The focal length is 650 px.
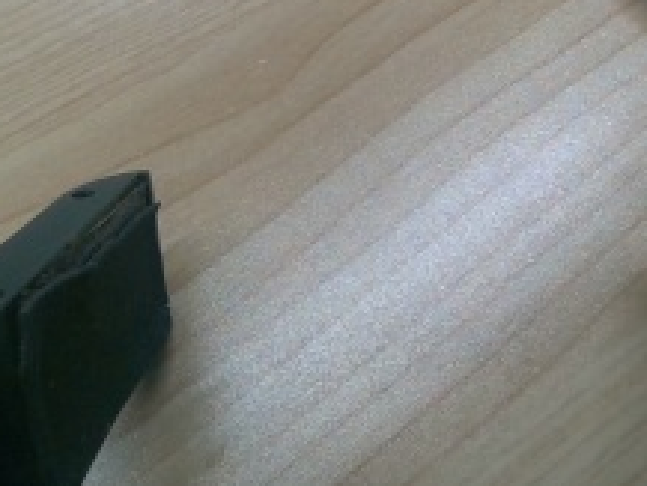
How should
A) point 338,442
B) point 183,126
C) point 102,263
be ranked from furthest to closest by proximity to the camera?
1. point 183,126
2. point 338,442
3. point 102,263

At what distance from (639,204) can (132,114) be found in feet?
0.303

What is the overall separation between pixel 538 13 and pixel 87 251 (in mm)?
98

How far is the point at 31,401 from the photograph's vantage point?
0.065 metres

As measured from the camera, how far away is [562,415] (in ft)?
0.313

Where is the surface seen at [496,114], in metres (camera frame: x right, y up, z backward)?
(0.032, 0.024, -0.117)

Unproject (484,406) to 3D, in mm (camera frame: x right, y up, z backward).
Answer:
(24, -25, -97)

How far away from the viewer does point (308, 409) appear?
98 mm

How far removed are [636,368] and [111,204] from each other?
80mm

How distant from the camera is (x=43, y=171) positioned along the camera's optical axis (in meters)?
0.117

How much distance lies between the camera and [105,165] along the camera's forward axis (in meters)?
0.118

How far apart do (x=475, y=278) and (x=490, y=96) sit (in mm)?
37

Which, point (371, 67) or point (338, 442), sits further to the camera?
point (371, 67)

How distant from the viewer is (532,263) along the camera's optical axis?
0.346ft

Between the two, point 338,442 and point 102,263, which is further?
point 338,442

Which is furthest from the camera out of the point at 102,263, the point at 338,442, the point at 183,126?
the point at 183,126

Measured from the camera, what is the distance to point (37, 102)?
0.404 feet

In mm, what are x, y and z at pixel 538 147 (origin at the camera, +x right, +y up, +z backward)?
(39, 17, -114)

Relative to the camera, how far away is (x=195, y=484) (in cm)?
9.5

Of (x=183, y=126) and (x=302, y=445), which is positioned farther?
(x=183, y=126)

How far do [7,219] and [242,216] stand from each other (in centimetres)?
4.0

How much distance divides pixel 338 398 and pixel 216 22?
0.253 feet

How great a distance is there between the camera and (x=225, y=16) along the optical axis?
0.129 m
